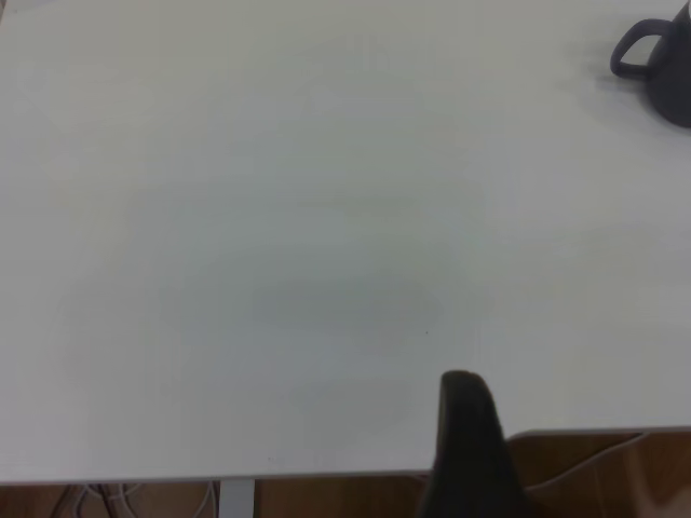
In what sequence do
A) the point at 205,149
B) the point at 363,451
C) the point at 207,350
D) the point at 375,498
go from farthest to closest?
1. the point at 375,498
2. the point at 205,149
3. the point at 207,350
4. the point at 363,451

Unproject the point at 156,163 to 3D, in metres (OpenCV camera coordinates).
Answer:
(-0.167, -0.088, 0.566)

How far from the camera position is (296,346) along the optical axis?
49.1 centimetres

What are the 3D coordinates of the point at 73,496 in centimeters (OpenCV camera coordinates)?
(-51.3, 42.4, 122.8)

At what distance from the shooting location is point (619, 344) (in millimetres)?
491

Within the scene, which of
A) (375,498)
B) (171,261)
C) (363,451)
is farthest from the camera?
(375,498)

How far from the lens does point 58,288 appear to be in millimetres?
513

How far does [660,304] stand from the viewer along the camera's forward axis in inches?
19.90

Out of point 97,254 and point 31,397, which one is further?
point 97,254

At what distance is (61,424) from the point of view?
46.6cm

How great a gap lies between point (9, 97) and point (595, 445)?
3.749 feet

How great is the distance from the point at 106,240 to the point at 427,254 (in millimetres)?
257

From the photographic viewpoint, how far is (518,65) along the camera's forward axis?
61.4 centimetres

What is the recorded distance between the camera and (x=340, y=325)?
499 millimetres

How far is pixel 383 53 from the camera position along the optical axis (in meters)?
0.621

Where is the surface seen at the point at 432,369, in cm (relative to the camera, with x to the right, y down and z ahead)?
(5.8, 7.5, 48.3)

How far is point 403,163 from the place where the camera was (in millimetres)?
565

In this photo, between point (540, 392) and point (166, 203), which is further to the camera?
point (166, 203)

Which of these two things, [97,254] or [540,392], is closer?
[540,392]

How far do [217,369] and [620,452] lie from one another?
103.7cm

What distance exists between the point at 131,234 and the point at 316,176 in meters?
0.158

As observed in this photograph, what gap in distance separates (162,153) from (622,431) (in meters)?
0.423

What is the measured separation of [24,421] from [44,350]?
0.053 m
